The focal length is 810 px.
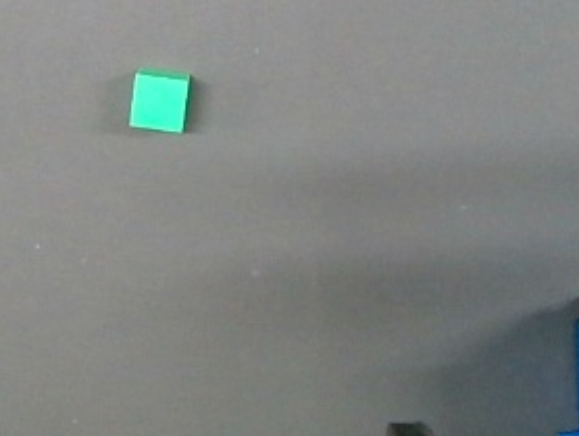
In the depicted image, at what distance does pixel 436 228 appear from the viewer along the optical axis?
60.0 cm

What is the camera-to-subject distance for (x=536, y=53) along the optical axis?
1.863 ft

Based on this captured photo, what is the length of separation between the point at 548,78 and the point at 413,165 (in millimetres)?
109

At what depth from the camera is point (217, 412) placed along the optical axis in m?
0.63

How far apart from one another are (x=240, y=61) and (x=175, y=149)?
77 millimetres

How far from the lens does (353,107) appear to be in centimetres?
56.8

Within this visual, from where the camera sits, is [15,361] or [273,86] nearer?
[273,86]

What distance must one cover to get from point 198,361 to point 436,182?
8.69 inches

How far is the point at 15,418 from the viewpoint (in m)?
0.62

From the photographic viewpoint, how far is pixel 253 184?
1.898 ft

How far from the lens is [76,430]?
2.052 feet

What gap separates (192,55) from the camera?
548mm

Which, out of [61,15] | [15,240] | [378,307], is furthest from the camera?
[378,307]

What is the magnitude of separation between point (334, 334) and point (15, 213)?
253 mm

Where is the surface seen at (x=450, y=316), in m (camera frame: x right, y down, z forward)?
(0.118, 0.072, 0.621)

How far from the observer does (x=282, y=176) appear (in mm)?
579

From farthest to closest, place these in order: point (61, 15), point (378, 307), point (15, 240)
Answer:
point (378, 307), point (15, 240), point (61, 15)

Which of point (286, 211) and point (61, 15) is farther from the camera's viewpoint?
point (286, 211)

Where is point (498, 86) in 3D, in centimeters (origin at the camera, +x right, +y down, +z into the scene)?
(14.3, -9.2, 57.2)

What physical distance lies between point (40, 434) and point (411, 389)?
289 mm

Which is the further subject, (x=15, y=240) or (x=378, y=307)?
(x=378, y=307)

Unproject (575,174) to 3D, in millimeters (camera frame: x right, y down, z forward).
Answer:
(202, -32, 596)

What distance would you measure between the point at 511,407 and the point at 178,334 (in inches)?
10.32
